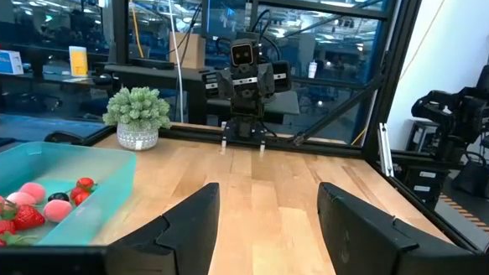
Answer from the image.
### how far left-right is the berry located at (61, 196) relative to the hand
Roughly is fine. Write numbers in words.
Twenty-eight centimetres to the left

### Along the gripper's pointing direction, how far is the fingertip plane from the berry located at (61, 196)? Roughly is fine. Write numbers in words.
Twenty-five centimetres

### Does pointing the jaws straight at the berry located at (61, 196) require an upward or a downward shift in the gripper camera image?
Down

